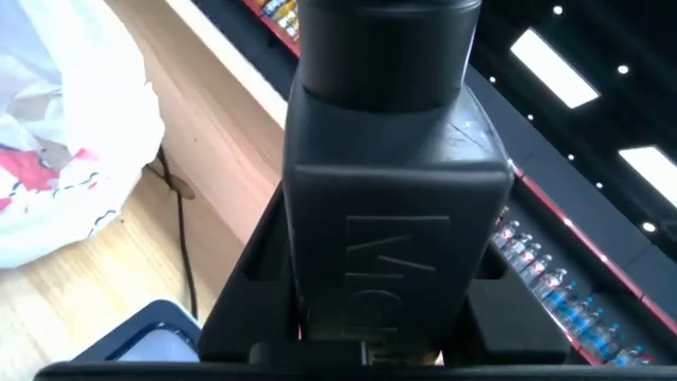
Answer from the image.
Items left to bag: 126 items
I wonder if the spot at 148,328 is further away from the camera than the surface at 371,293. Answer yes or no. Yes.
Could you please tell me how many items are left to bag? There are 126 items left to bag.
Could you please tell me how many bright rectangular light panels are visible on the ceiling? Two light panels
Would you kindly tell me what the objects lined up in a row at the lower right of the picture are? Bottles
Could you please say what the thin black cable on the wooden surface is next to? A white plastic bag
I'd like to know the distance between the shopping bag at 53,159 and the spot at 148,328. Around 0.208 metres, point to point.
